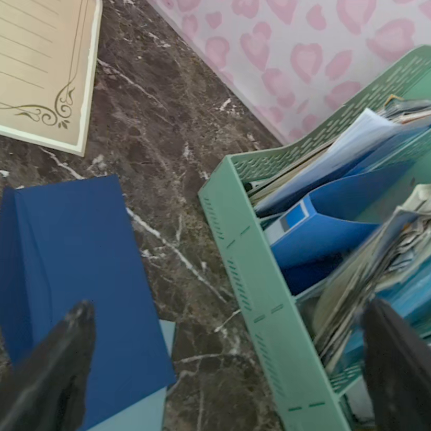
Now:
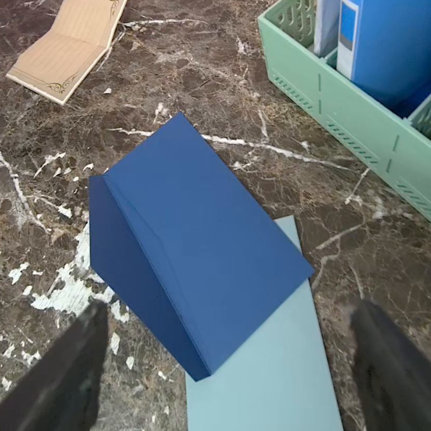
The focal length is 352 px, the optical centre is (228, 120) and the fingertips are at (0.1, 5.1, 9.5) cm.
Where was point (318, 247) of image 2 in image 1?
[183, 359]
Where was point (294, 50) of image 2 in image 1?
[240, 197]
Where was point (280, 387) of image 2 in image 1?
out of view
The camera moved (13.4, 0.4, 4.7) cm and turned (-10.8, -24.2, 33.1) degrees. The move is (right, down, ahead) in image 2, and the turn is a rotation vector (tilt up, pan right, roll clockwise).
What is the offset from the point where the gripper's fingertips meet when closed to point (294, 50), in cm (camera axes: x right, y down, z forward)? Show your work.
Match in image 1: (240, 197)
Lens distortion: small
Corrected for the turn = (240, 197) rotated by (10.8, 24.2, -33.1) degrees = (418, 71)
Disparity in x = 418 - 294 = 124 px
Pixels from centre = 418 - 228 = 190 px
Depth = (focal length · move right - pixels from centre · move ahead) / disparity = (352 · 13.4 - 190 · 4.7) / 124 = (4716.8 - 893) / 124 = 3823.8 / 124 = 30.8 cm
Right of the camera ≈ 5.8 cm
Down from the camera ≈ -5.7 cm
From the fingertips = (right, down, depth) - fingertips = (5.8, -5.7, 30.8) - (0.1, 5.1, 9.5) = (5.7, -10.8, 21.3) cm
Between the fingers? no
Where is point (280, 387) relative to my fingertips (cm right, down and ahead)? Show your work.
Match in image 1: out of view, so can't triangulate
Depth by eye ≈ 26.0 cm
Right of the camera ≈ 3.9 cm
Down from the camera ≈ 18.4 cm
From the fingertips = (right, down, depth) - fingertips = (3.9, 18.4, 26.0) - (0.1, 5.1, 9.5) = (3.8, 13.3, 16.5) cm
Between the fingers? no
